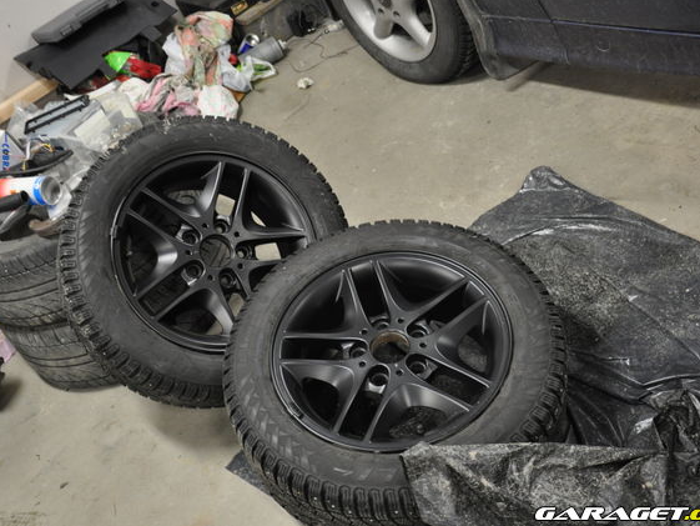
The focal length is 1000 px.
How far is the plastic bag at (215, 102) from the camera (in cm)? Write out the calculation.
Edge pixels: (196, 104), (239, 105)
Real size ≈ 15.0 cm
Size in the image = √((239 − 196)² + (105 − 104)²) = 43 px
Distance = focal length × real size / size in the image = 1000 × 15.0 / 43 = 348.8 cm
